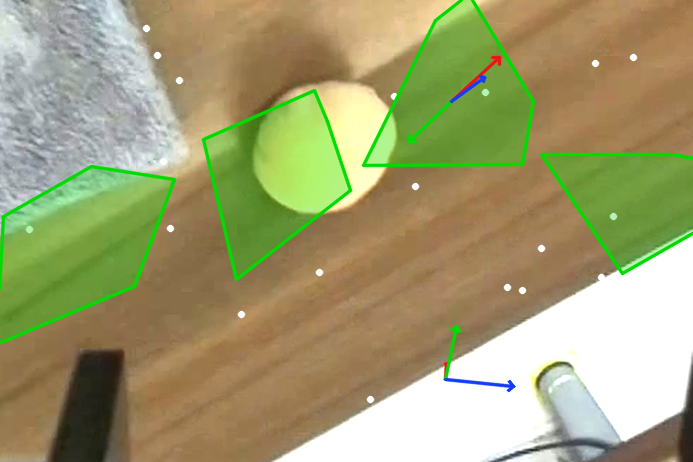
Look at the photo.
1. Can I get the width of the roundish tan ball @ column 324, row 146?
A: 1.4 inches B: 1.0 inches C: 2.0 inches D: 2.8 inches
C
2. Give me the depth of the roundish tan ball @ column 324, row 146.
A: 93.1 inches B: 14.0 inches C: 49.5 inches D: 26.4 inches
B
